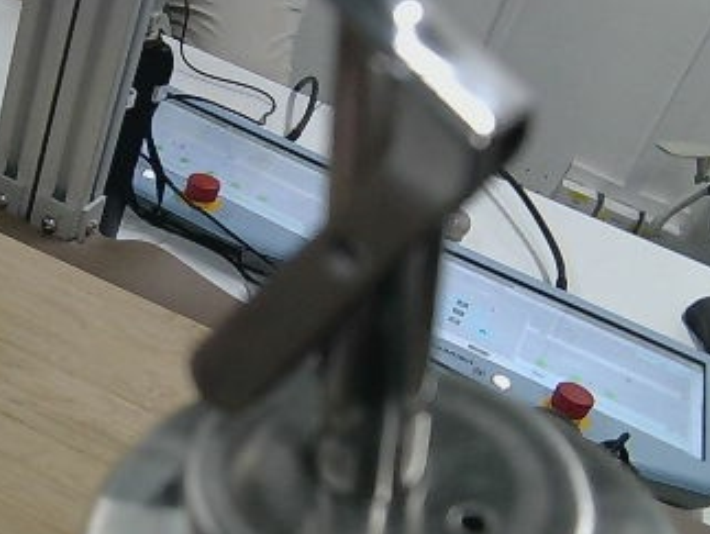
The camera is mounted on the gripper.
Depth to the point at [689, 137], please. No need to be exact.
approx. 2.36 meters
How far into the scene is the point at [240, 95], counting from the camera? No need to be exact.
approx. 1.18 meters
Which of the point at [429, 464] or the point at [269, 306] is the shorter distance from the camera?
the point at [269, 306]
